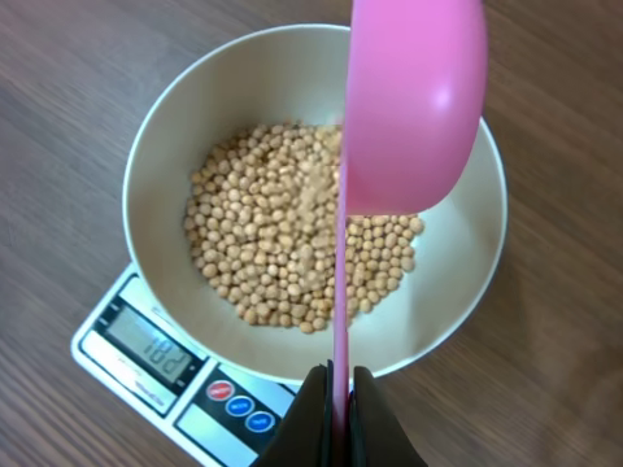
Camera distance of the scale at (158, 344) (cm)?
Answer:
25.1cm
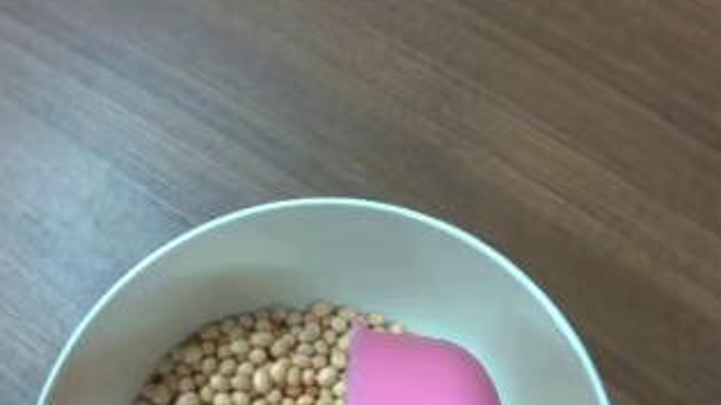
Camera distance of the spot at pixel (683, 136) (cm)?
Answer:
37.1cm
